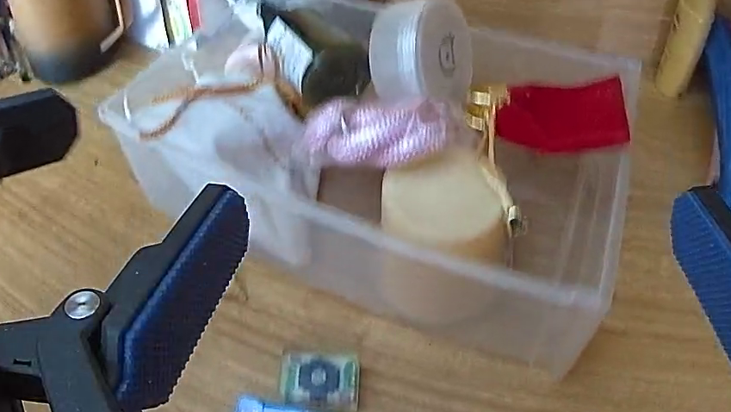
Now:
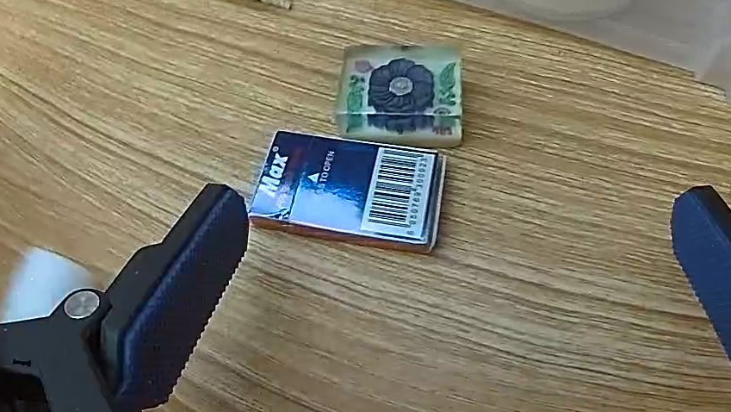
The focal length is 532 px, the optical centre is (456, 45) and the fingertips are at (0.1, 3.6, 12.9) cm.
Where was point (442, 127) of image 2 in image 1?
[345, 402]
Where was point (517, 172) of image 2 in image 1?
out of view
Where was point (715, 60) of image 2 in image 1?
[538, 357]
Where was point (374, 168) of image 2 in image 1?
out of view
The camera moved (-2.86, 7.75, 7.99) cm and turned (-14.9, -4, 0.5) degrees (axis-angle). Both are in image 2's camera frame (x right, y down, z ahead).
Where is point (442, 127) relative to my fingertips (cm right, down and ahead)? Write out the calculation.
Same point in image 1: (345, 402)
Lens distortion: too large to triangulate
Depth by eye ≈ 14.3 cm
Right of the camera = (x - centre x) × depth / focal length = (442 - 456) × 14.3 / 532 = -0.4 cm
Down from the camera = (y - centre y) × depth / focal length = (127 - 45) × 14.3 / 532 = 2.2 cm
Offset = (right, down, depth) - fingertips = (-0.4, 2.2, 14.3) - (0.1, 3.6, 12.9) = (-0.5, -1.4, 1.4) cm
Would the fingertips close on that exact spot? no
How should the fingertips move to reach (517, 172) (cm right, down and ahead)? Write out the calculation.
Same point in image 1: out of view, so can't triangulate
Depth by eye ≈ 14.3 cm
Right of the camera = (x - centre x) × depth / focal length = (517 - 456) × 14.3 / 532 = 1.6 cm
Down from the camera = (y - centre y) × depth / focal length = (172 - 45) × 14.3 / 532 = 3.4 cm
Offset = (right, down, depth) - fingertips = (1.6, 3.4, 14.3) - (0.1, 3.6, 12.9) = (1.5, -0.2, 1.4) cm
Would the fingertips close on that exact spot? maybe
